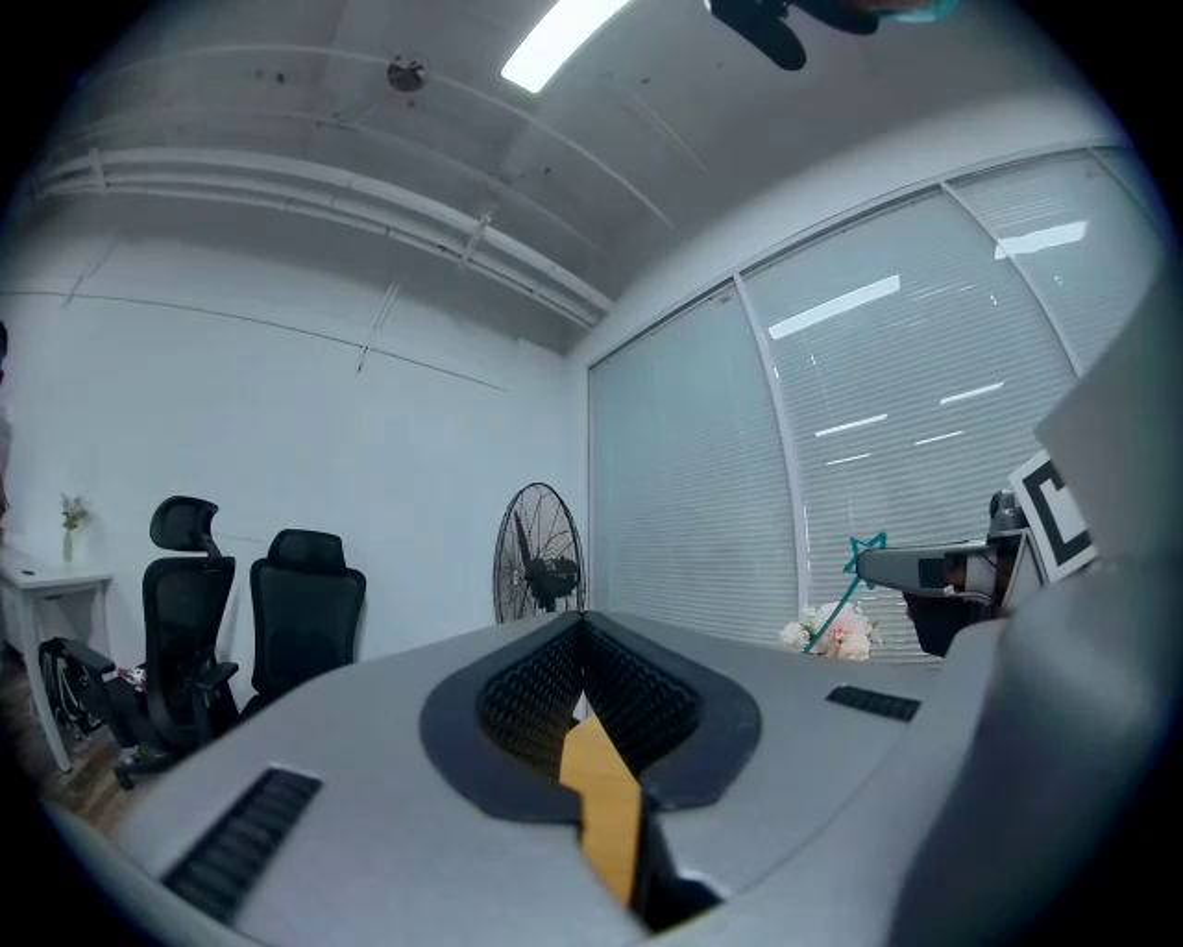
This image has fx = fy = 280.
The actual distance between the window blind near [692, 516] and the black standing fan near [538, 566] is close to 691 mm.
